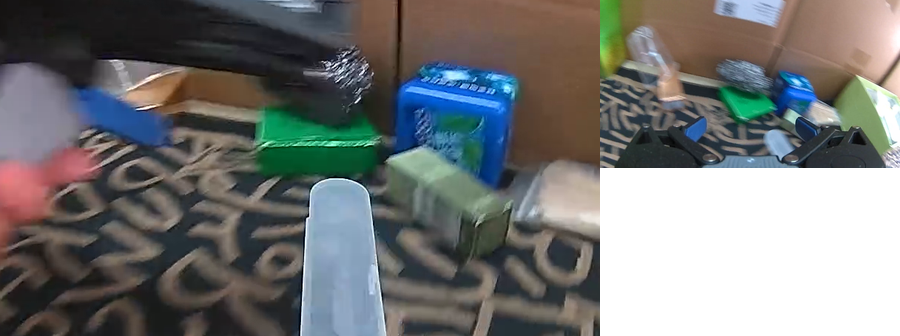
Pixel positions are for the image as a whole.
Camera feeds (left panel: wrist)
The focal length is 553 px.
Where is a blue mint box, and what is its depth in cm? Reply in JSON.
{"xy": [455, 120], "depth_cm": 25.1}
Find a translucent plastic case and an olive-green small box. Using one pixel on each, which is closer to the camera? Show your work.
Translucent plastic case: at (344, 303), depth ≈ 14.2 cm
Olive-green small box: at (448, 200), depth ≈ 22.7 cm
Depths: 14.2 < 22.7
Answer: translucent plastic case
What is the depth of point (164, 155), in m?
0.306
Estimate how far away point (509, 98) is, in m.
0.252
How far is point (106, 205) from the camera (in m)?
0.262
